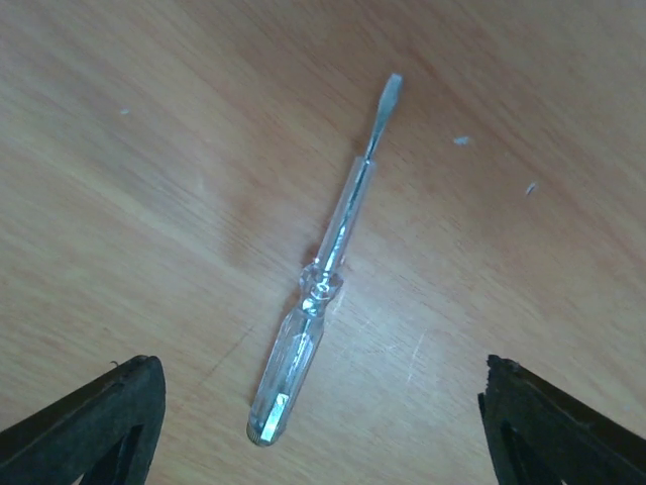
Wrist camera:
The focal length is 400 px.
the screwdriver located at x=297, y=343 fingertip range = 1.6 inches.
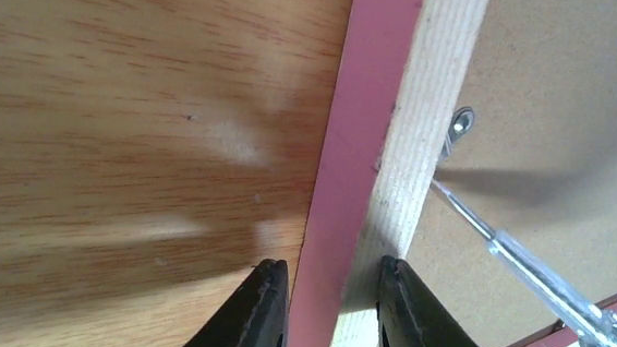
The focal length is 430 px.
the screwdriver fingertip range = 2.7 inches.
